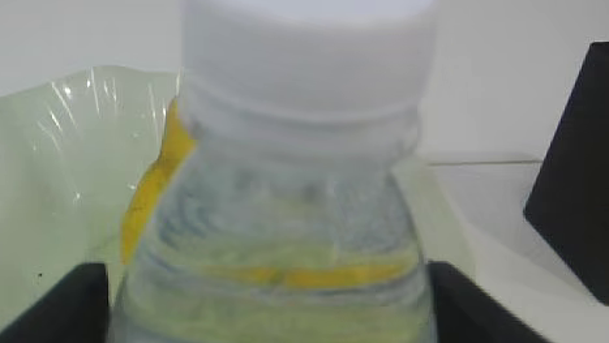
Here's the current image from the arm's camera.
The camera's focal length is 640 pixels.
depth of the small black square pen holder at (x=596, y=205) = 11.9 inches
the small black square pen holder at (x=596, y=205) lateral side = right
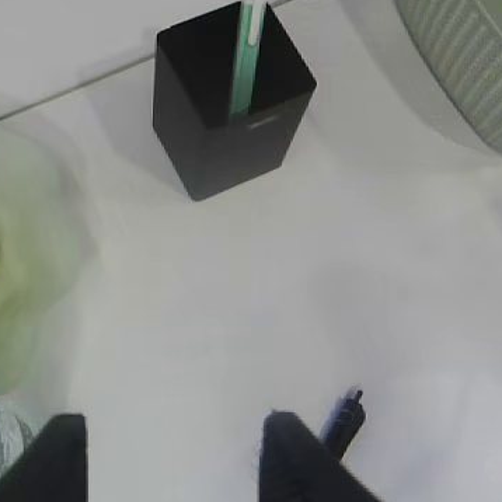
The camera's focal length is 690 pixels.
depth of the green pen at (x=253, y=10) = 16.6 inches
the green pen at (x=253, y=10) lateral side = right
